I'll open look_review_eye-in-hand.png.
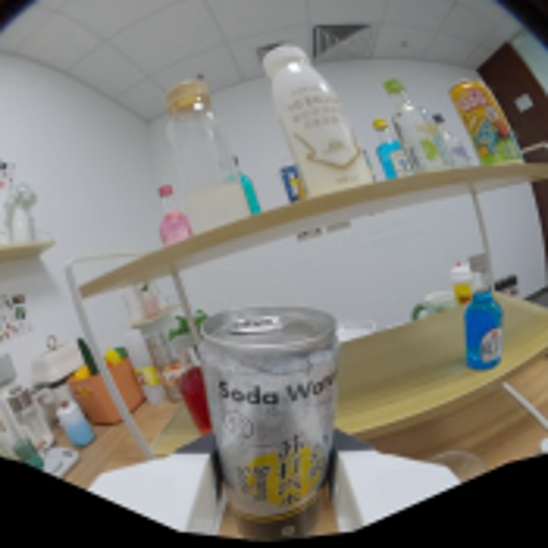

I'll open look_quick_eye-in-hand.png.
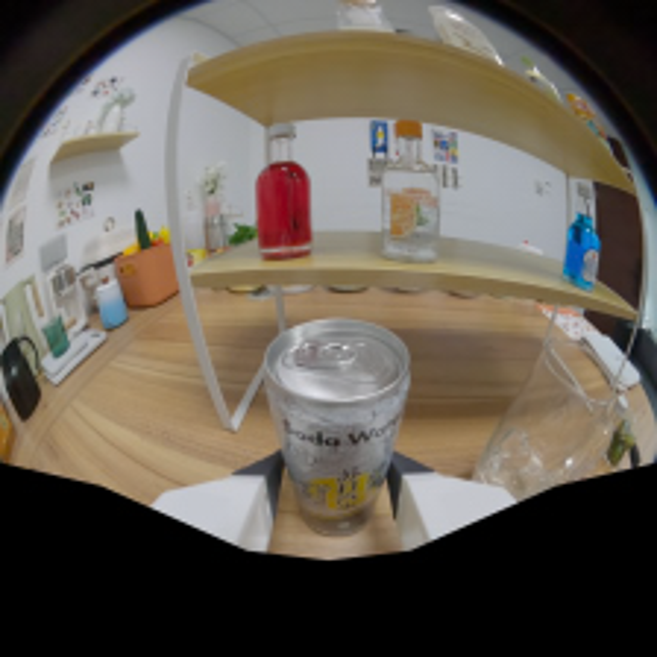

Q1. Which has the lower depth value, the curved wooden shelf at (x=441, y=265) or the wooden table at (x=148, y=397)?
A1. curved wooden shelf

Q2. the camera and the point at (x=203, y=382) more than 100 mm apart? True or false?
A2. true

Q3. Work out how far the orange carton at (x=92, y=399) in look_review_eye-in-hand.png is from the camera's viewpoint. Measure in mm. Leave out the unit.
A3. 543

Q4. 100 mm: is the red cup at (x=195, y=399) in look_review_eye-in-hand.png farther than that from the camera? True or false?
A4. true

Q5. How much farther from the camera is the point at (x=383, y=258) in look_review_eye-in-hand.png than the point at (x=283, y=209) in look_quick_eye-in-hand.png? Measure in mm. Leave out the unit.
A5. 1782

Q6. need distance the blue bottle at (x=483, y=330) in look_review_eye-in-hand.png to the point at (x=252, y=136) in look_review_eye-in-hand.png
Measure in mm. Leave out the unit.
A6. 2127

